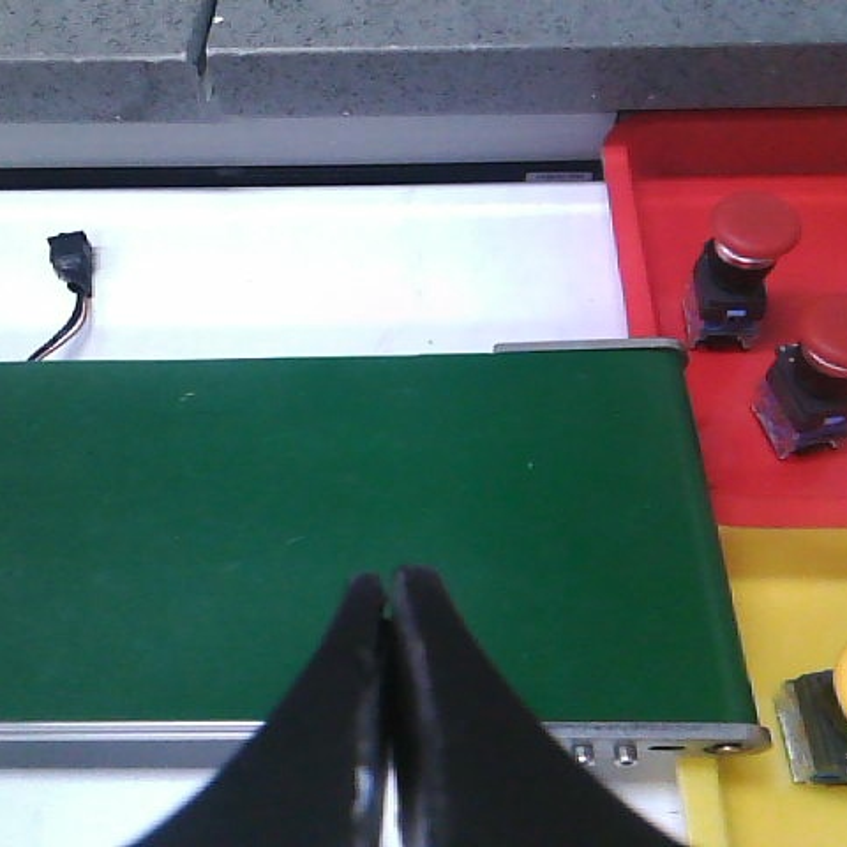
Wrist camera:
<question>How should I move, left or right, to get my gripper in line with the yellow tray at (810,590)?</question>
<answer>right</answer>
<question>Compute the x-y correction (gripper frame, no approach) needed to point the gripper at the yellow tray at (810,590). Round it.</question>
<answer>17cm right, 13cm down</answer>
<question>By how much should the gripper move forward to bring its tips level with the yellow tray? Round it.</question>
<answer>22cm</answer>
